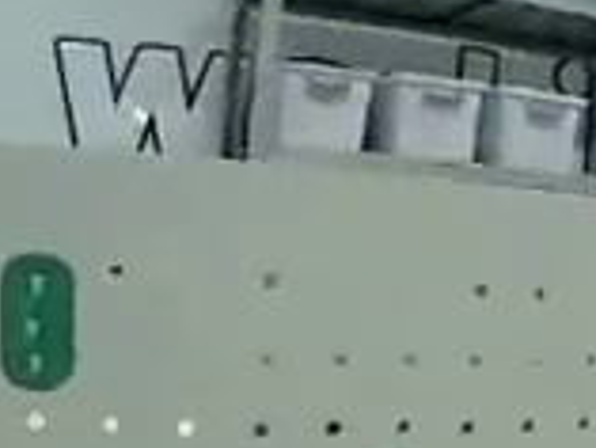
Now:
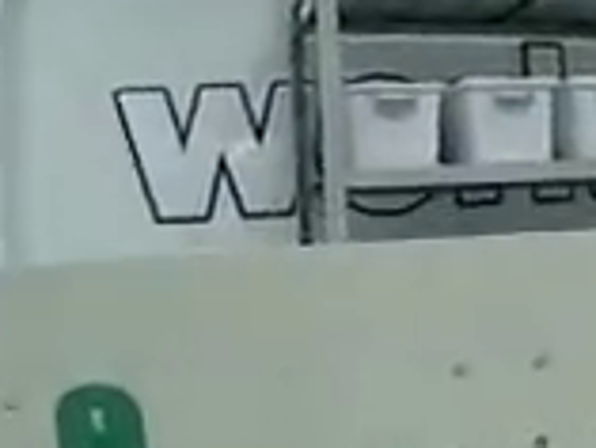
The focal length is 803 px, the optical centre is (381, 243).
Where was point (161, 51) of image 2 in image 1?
[107, 5]
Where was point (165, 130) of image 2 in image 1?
[99, 84]
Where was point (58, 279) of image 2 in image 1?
[22, 158]
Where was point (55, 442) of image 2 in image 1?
out of view
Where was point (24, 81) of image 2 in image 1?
out of view
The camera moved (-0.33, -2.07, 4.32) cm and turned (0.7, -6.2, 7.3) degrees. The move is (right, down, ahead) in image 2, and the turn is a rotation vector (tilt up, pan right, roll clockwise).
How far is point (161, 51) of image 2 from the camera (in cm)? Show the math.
In image 1: (107, 5)
Lens distortion: too large to triangulate
Depth by eye ≈ 255.3 cm
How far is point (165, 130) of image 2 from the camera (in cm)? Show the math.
In image 1: (99, 84)
Lens distortion: too large to triangulate
Depth by eye ≈ 255.5 cm
